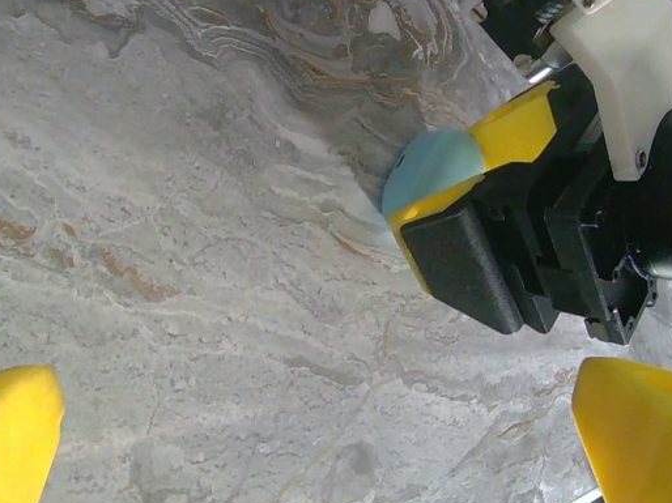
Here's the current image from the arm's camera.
the case @ 429,167 lateral displacement:
right by 5 cm
end effector to the case @ 429,167 axial:
15 cm
